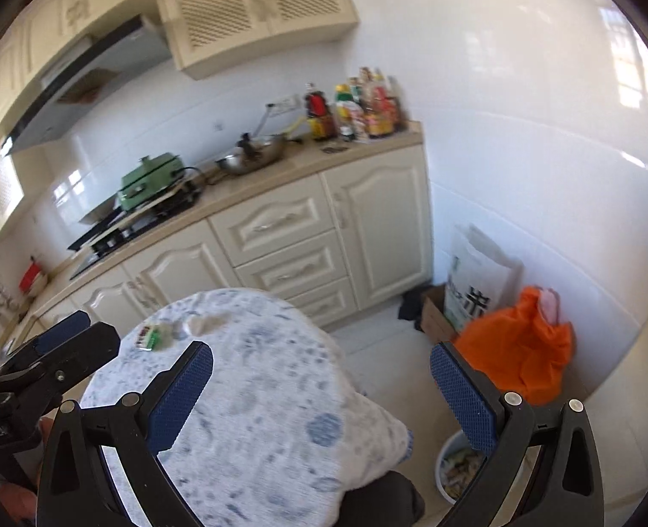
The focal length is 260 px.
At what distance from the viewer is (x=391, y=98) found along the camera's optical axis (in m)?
0.817

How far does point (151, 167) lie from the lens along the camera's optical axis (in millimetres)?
739

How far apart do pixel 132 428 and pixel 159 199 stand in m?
0.948

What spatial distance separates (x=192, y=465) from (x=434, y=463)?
0.778 metres

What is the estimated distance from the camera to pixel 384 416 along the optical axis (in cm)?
30.1

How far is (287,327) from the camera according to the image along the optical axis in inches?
14.56

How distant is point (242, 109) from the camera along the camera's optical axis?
107.0cm

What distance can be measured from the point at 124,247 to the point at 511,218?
1.226m

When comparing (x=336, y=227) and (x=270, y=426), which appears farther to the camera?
(x=336, y=227)

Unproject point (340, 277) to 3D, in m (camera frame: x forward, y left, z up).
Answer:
(1.039, -0.065, -0.055)

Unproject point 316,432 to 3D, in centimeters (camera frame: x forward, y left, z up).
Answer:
(23.3, 0.7, -17.5)

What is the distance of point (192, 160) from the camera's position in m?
1.124

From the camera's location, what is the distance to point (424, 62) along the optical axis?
0.589 meters

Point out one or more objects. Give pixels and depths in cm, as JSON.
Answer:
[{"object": "grey bin", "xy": [450, 464], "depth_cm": 55.6}, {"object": "white rice sack", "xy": [475, 286], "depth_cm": 68.3}, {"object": "full orange bag", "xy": [517, 353], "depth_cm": 51.4}, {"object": "scrap", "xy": [201, 324], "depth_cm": 41.6}, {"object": "wrapper", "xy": [151, 337], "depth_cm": 40.7}, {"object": "cardboard box", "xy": [435, 319], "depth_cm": 92.0}]

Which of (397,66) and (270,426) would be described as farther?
(397,66)

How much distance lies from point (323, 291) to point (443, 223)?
1.789ft

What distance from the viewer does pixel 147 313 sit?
87.7 cm

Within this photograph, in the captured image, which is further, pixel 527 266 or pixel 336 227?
pixel 336 227
